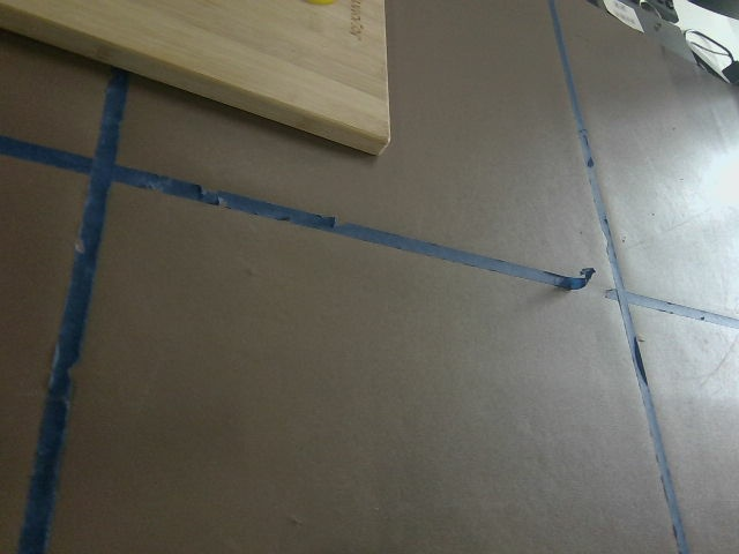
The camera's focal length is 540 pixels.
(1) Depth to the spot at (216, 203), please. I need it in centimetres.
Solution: 30.2 cm
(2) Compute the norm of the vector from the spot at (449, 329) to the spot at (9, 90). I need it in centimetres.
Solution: 27.9 cm
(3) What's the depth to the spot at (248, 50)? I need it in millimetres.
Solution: 335 mm
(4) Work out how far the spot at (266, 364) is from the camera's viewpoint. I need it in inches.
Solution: 11.1 in
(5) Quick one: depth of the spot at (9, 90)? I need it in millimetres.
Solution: 269 mm
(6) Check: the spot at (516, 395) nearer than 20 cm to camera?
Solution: nope
